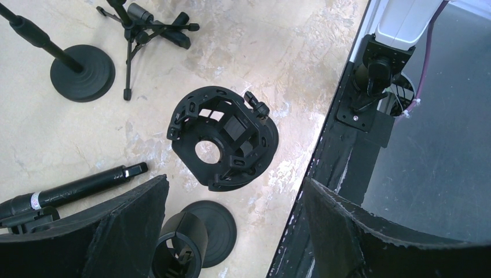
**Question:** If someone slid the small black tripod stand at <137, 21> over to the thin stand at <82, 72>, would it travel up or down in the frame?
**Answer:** down

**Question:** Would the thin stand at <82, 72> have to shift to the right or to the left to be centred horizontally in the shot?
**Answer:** right

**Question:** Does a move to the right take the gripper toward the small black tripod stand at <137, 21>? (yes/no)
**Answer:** No.

